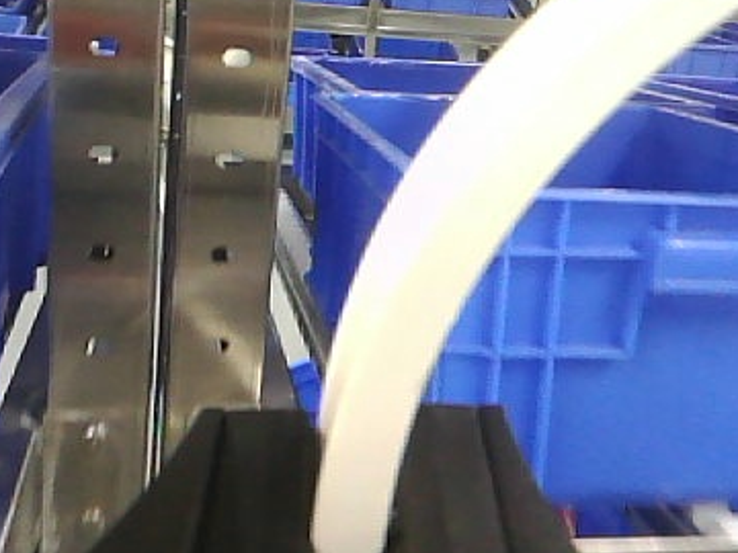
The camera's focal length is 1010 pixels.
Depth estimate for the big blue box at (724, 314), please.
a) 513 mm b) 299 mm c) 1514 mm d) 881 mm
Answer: a
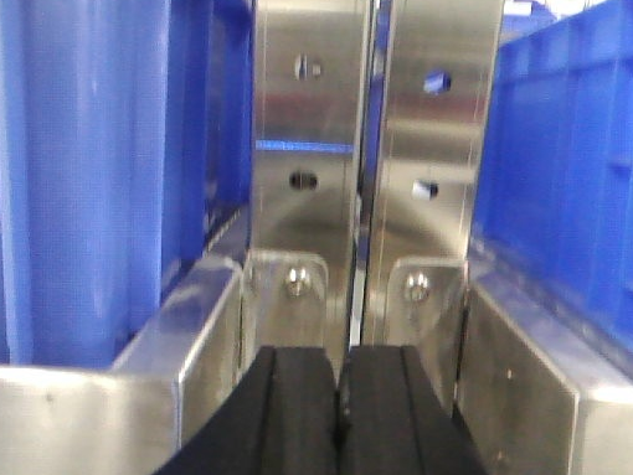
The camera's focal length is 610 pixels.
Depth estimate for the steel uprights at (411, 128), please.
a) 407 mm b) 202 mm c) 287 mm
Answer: c
